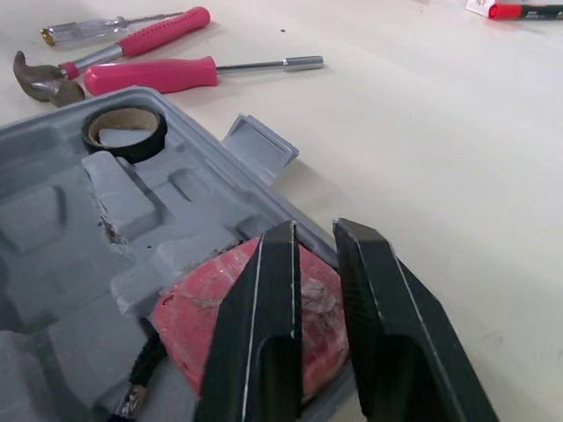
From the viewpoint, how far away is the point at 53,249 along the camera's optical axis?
150mm

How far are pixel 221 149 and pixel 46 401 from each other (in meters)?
0.117

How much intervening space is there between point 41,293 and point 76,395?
0.158 ft

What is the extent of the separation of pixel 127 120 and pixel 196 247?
0.329 feet

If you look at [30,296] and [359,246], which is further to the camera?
[30,296]

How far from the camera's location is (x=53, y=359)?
0.383 ft

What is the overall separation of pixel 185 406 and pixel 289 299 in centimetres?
7.5

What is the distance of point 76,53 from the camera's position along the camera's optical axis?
0.283 metres

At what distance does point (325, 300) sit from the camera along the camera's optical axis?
0.099 m

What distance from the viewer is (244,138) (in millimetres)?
169

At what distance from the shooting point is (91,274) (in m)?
0.144

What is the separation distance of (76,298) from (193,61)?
17.7cm

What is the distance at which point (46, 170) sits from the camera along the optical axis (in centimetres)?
17.7

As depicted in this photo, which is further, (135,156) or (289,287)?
(135,156)

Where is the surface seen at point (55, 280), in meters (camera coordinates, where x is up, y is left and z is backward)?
(-0.028, 0.093, -0.141)

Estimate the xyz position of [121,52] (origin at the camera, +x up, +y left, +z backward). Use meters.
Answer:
(0.125, 0.126, -0.269)

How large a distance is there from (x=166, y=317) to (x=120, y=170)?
8.8cm

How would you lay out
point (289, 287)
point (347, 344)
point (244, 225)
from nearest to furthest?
point (289, 287) → point (347, 344) → point (244, 225)

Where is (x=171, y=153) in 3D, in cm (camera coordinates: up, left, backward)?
(3.1, 6.0, -18.5)

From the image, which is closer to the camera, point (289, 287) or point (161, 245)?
point (289, 287)

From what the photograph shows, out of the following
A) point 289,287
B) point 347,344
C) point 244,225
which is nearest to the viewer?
point 289,287

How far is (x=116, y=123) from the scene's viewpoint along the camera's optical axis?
0.623 ft

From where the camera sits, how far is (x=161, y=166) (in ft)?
0.589
